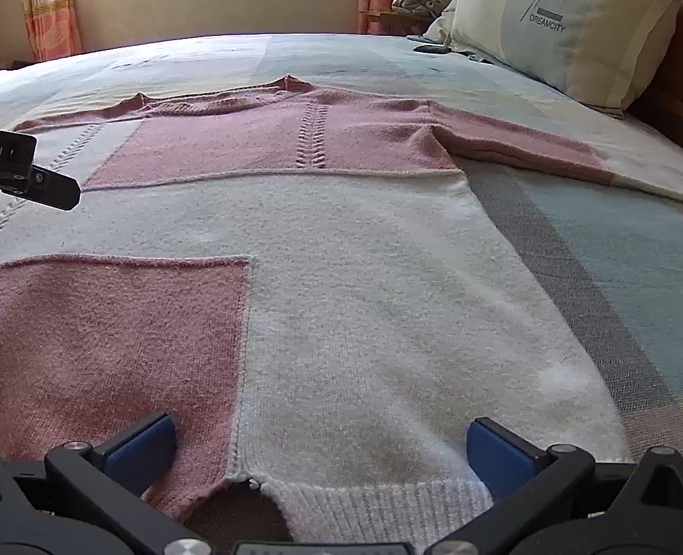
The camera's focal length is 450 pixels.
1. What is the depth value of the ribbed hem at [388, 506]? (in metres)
0.123 metres
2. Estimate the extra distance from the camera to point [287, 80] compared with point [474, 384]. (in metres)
0.349 metres
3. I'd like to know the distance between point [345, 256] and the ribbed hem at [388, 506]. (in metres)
0.135 metres
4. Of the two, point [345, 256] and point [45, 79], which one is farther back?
Point [45, 79]
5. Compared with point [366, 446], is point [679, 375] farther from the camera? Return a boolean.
True
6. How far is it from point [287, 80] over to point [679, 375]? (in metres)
0.499 metres
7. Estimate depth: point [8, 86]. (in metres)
0.846 metres
